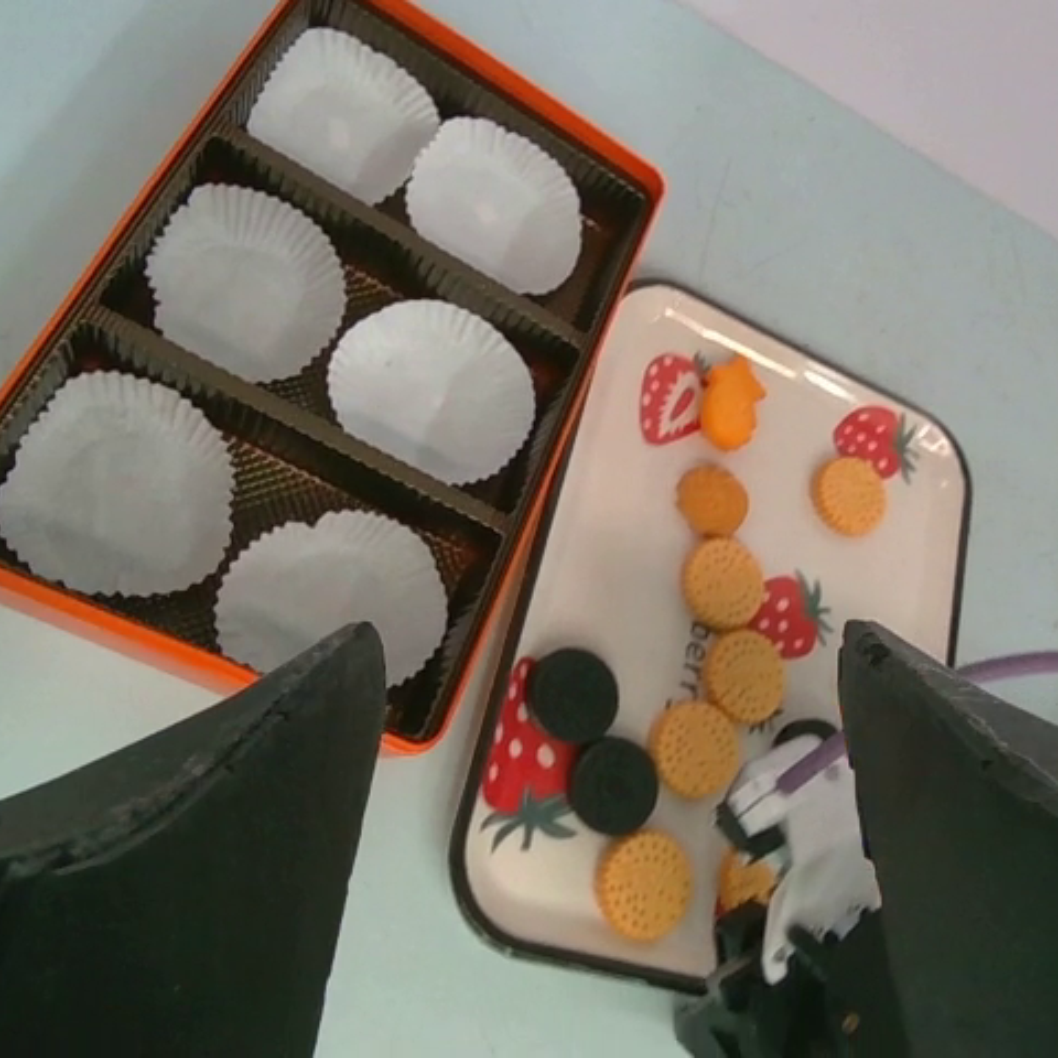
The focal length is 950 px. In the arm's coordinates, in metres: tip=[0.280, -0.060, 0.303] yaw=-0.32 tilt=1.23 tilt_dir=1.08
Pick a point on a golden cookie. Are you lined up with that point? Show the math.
Golden cookie: at (644, 871)
Where the gripper would land if lowered straight down: (312, 761)
Gap right in the picture ≈ 0.152 m
Gap up in the picture ≈ -0.045 m
Picture right, in the arm's axes = (cos(yaw), sin(yaw)) = (cos(-0.32), sin(-0.32)) = (0.949, -0.315)
Picture up, in the arm's axes = (-sin(yaw), cos(yaw)) = (0.315, 0.949)
Move = gap right × picture right + gap up × picture up = 0.152 × (0.949, -0.315) + (-0.045) × (0.315, 0.949) = (0.130, -0.091) m
Target = tip + move = (0.280, -0.060) + (0.130, -0.091) = (0.410, -0.151) m
Distance to move = √(0.130² + (-0.091)²) = 0.159 m
Lined up (within 0.02 m)? 0.159 ≥ 0.02, so no
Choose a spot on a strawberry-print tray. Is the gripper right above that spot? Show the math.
Strawberry-print tray: at (598, 600)
Where the gripper would land if lowered straight down: (312, 761)
Gap right in the picture ≈ 0.130 m
Gap up in the picture ≈ 0.083 m
Picture right, in the arm's axes = (cos(yaw), sin(yaw)) = (cos(-0.32), sin(-0.32)) = (0.949, -0.315)
Picture up, in the arm's axes = (-sin(yaw), cos(yaw)) = (0.315, 0.949)
Move = gap right × picture right + gap up × picture up = 0.130 × (0.949, -0.315) + 0.083 × (0.315, 0.949) = (0.150, 0.038) m
Target = tip + move = (0.280, -0.060) + (0.150, 0.038) = (0.430, -0.022) m
Distance to move = √(0.150² + 0.038²) = 0.155 m
Lined up (within 0.02 m)? 0.155 ≥ 0.02, so no
